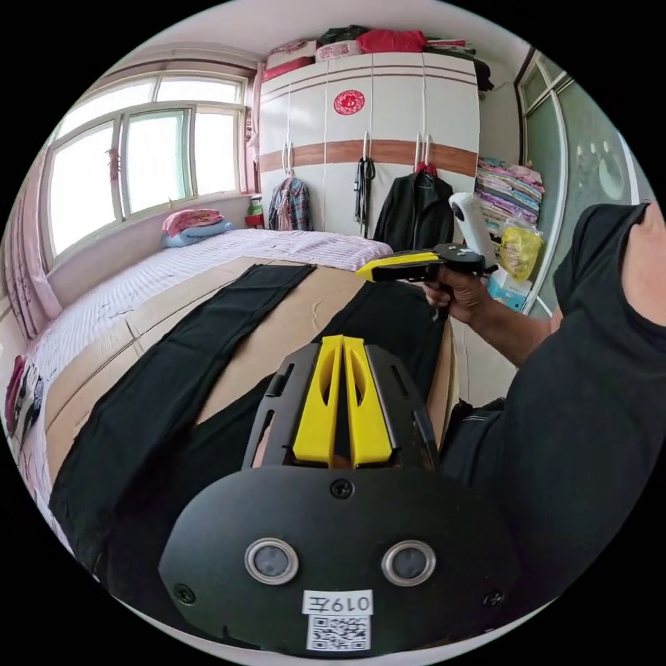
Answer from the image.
point (404, 350) or point (225, 189) farther away	Point (225, 189)
camera-to-point (320, 317) distance	1.9 feet
d(point (261, 232), point (393, 178))	5.2 feet
point (222, 427) depth value	1.0 feet
camera depth of point (222, 178)	7.9 feet
